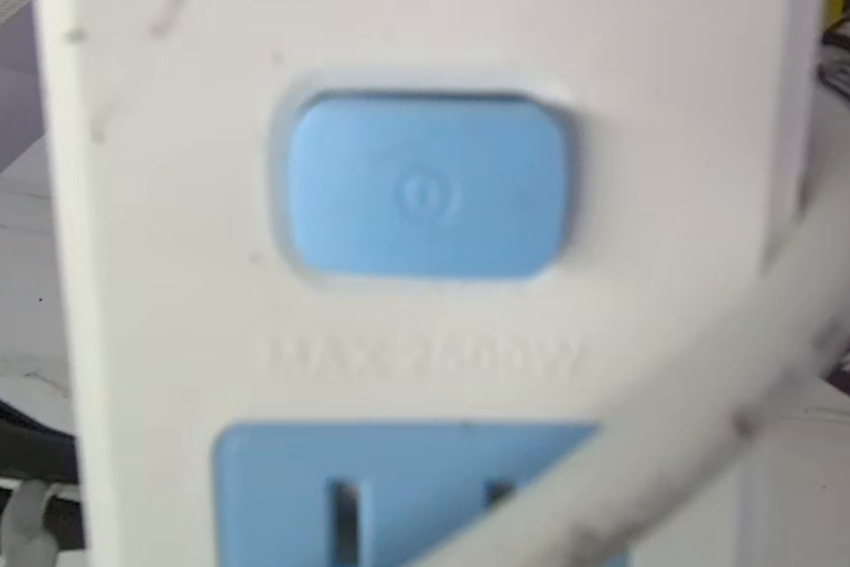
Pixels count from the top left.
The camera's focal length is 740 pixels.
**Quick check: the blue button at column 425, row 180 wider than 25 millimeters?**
No.

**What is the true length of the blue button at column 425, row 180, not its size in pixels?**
Looks like 2 centimeters.

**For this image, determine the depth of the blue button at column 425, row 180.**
I'd estimate 5 centimeters.

